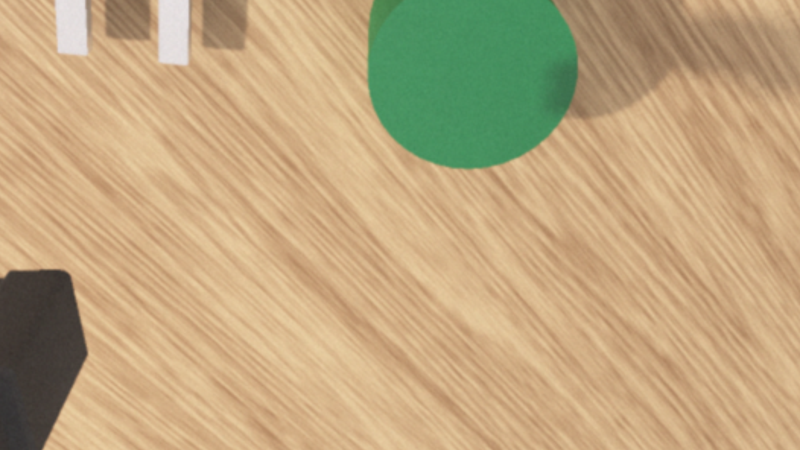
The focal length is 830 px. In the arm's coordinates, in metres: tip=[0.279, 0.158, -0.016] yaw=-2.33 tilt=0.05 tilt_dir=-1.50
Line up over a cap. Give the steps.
Cap: at (469, 55)
Going straight down, the gripper lands at: (441, 71)
Error right in the image: about 0.006 m
Error up in the image: about 0.003 m
Image right, in the arm's axes = (cos(yaw), sin(yaw)) = (cos(-2.33), sin(-2.33)) = (-0.688, -0.725)
Image up, in the arm's axes = (-sin(yaw), cos(yaw)) = (0.725, -0.688)
Move = error right * image right + error up * image up = 0.006 * (-0.688, -0.725) + 0.003 * (0.725, -0.688) = (-0.002, -0.006) m
Goal = tip + move = (0.279, 0.158) + (-0.002, -0.006) = (0.277, 0.152) m
Distance to move = sqrt((-0.002)^2 + (-0.006)^2) = 0.006 m
Lined up before moving (within 0.02 m)? 0.006 < 0.02, so yes
